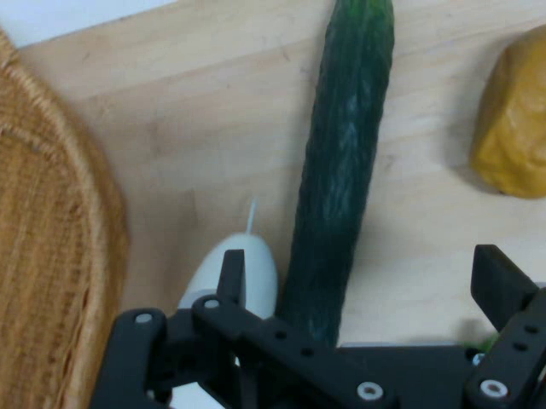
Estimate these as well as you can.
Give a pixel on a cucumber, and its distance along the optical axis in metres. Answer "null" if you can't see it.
(x=345, y=152), 0.258 metres

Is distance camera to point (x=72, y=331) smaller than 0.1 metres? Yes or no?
no

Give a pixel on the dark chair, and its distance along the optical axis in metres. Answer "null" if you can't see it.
null

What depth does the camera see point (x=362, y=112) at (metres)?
0.260 metres

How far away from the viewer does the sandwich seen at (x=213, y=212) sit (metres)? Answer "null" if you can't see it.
null

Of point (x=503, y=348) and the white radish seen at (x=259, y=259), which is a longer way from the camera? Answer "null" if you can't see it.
the white radish seen at (x=259, y=259)

